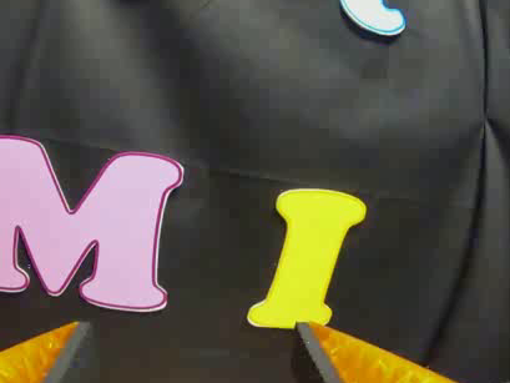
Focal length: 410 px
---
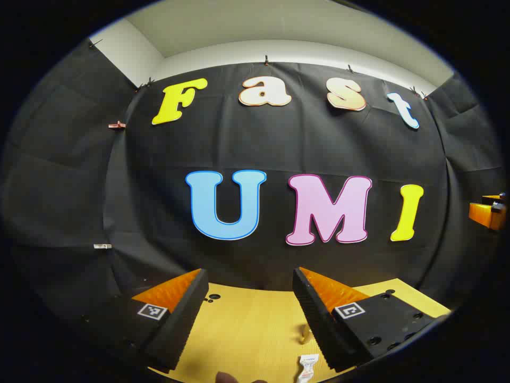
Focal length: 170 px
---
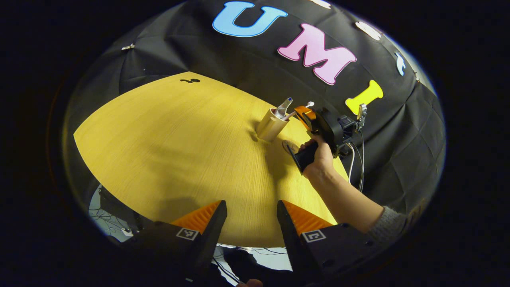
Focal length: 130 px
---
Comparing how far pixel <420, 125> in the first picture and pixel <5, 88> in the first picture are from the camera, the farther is pixel <420, 125> in the first picture.
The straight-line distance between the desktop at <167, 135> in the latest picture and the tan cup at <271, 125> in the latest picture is 29.5 cm.
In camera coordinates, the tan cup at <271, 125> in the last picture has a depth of 38.2 cm.
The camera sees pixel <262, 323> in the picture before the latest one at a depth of 43.0 cm.
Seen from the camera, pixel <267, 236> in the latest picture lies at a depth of 19.5 cm.
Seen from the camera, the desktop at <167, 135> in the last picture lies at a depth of 25.6 cm.
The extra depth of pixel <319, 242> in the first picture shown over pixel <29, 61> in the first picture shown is 14.4 cm.
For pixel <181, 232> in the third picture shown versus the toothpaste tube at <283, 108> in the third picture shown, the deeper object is the toothpaste tube at <283, 108> in the third picture shown.
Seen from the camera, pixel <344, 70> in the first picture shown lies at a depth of 71.6 cm.
